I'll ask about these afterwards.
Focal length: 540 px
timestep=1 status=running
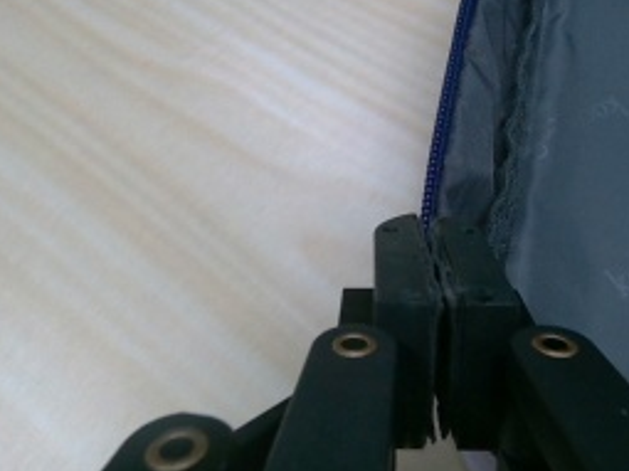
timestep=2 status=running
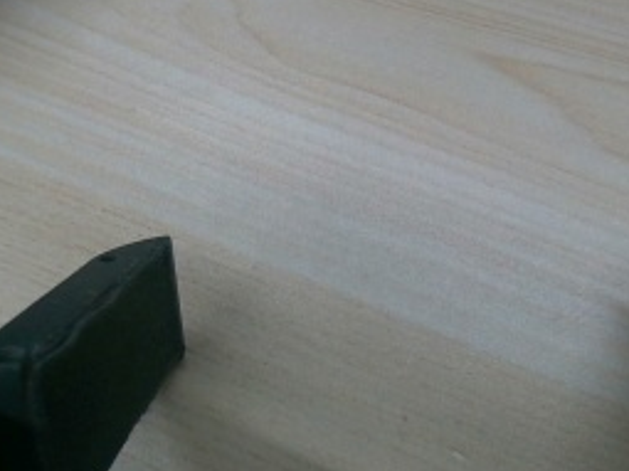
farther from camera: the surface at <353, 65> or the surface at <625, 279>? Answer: surface at <353, 65>
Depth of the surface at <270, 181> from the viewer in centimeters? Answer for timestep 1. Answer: 17.1
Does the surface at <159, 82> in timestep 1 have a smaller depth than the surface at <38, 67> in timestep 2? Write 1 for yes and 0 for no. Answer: 0
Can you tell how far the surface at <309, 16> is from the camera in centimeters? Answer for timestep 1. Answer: 20.2
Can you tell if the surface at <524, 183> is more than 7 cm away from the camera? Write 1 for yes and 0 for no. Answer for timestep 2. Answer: 1
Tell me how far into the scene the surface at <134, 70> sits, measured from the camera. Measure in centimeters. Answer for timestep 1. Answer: 19.4
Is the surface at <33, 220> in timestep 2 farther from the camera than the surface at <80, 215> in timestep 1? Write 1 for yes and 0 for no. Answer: 0
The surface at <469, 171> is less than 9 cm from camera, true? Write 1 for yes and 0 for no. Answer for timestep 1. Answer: 0
